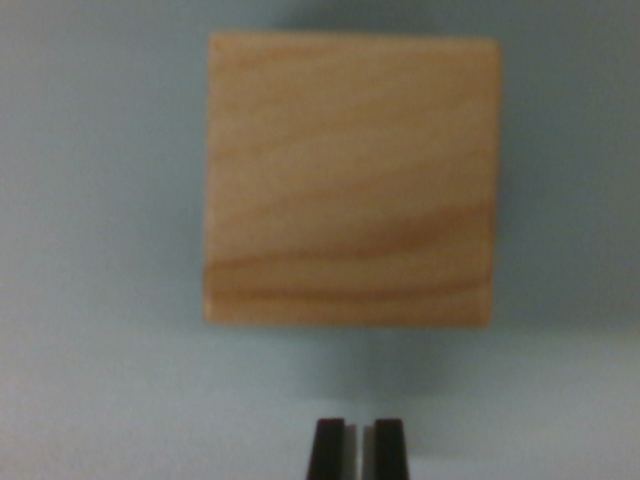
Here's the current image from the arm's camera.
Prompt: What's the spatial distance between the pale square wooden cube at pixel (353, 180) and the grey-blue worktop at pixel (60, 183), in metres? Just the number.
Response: 0.069

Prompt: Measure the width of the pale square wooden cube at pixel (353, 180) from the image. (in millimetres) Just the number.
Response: 44

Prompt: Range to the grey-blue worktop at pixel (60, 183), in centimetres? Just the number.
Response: 15.7

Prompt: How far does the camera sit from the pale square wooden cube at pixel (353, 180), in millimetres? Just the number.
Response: 121

